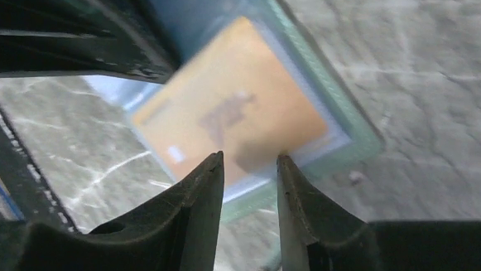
Measured across, the tan card located at column 233, row 106 comes to 0.058 metres.
In camera coordinates, the tan card located at column 233, row 106 has a depth of 0.159 metres.
